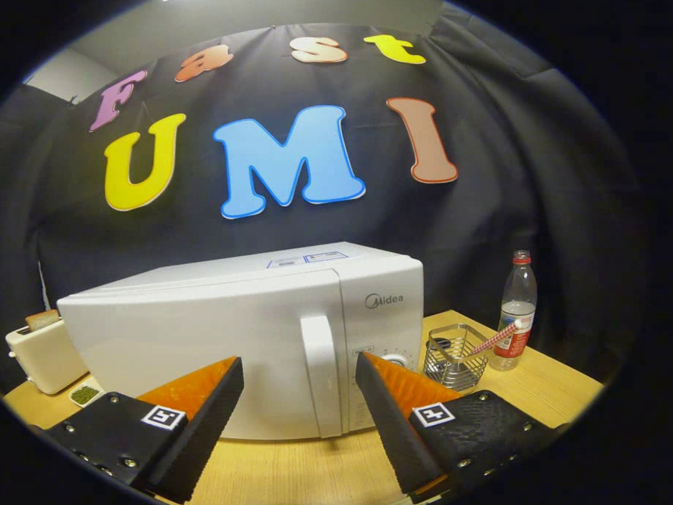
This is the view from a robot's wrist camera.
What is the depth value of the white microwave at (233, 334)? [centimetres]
The white microwave at (233, 334) sits about 16.0 centimetres away.
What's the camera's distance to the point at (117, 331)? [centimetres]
Estimated at 13.8 centimetres.
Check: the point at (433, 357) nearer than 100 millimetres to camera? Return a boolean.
False
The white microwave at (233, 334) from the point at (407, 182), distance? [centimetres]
About 51.5 centimetres, straight-line.
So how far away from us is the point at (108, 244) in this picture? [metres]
0.441 metres or so.
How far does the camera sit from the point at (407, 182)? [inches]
Its depth is about 20.8 inches.
